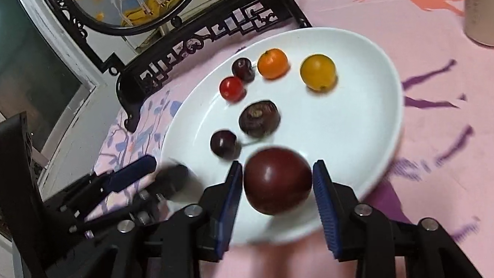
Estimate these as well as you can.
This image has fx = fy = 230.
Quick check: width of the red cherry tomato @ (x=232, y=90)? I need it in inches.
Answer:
Close to 1.1in.
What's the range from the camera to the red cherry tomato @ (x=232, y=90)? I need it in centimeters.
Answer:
26.9cm, roughly.
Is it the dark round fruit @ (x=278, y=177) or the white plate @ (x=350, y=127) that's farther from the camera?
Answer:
The white plate is deeper.
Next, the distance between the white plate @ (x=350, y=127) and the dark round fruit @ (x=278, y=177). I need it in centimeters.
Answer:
Best guess: 10.5cm.
